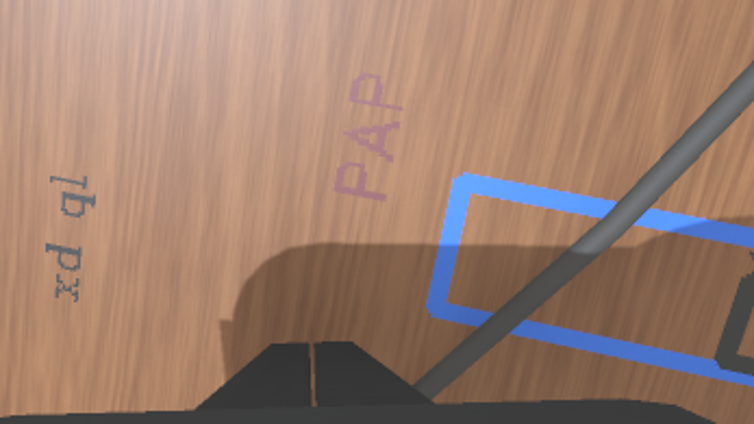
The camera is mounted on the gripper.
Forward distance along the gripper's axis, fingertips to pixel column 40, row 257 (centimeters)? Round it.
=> 1 centimeter in the pointing direction.
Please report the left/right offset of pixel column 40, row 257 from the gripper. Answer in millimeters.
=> Best guess: 50 millimeters left.
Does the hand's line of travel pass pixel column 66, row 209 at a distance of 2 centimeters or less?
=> No
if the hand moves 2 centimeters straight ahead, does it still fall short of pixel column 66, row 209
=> No
